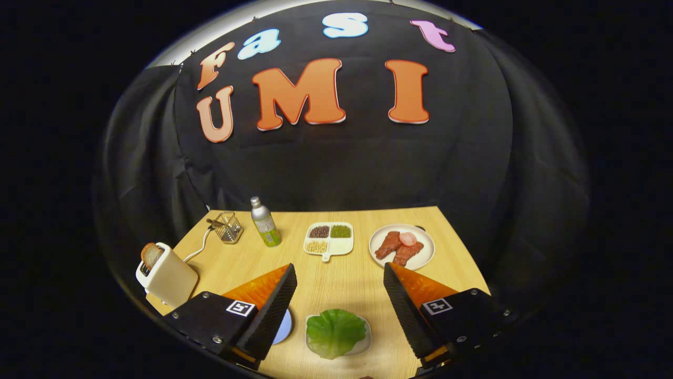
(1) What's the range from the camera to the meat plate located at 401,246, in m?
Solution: Looks like 0.480 m.
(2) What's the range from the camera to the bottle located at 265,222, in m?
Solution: Looks like 0.492 m.
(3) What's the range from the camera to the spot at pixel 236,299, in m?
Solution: Looks like 0.072 m.
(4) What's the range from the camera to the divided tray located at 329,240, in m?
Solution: Looks like 0.552 m.
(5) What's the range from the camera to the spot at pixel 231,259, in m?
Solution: Looks like 0.472 m.
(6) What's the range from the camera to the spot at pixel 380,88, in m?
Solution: Looks like 0.475 m.
